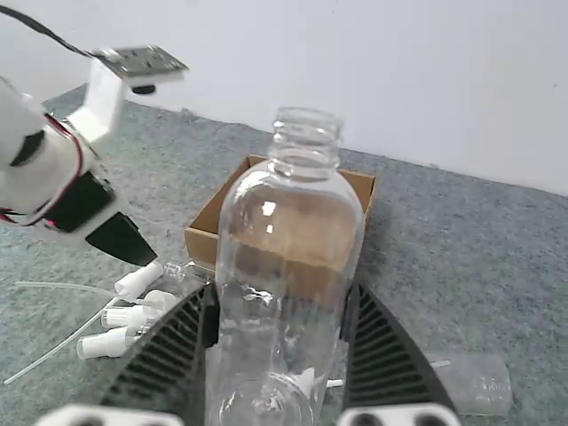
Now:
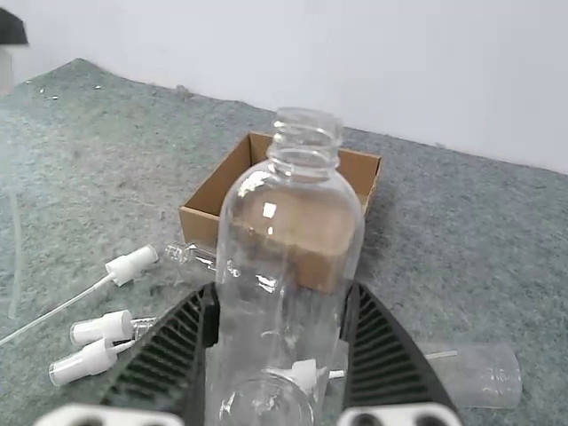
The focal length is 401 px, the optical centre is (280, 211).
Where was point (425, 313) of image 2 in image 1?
[420, 326]
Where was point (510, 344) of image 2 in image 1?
[502, 355]
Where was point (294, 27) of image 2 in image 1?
[293, 54]
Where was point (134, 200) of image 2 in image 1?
[140, 218]
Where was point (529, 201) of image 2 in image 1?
[520, 219]
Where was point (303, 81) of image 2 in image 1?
[302, 105]
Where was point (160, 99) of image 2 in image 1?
[165, 122]
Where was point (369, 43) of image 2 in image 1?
[365, 69]
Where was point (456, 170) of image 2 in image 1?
[450, 190]
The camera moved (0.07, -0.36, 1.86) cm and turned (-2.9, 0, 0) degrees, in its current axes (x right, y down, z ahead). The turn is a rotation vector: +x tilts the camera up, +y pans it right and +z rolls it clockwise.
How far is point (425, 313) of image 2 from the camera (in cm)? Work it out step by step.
Match in image 1: (420, 326)
Lens distortion: small
With the camera's turn undone = (420, 326) rotated by (2.9, 0, 0) degrees = (418, 304)
Disparity in y = 304 - 313 = -9 px, too small to triangulate
Depth: about 35.3 cm
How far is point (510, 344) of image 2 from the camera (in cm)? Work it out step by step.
Match in image 1: (502, 355)
Lens distortion: small
With the camera's turn undone = (502, 355) rotated by (2.9, 0, 0) degrees = (498, 332)
Disparity in x = 498 - 510 = -12 px
Pixels from centre = 498 - 280 = 218 px
Depth = (focal length * move right - pixels from centre * move ahead) / disparity = (401 * 0.07 - 218 * 1.86) / (-12) = (28.07 - 405.48) / (-12) = -377.41 / (-12) = 31.5 cm
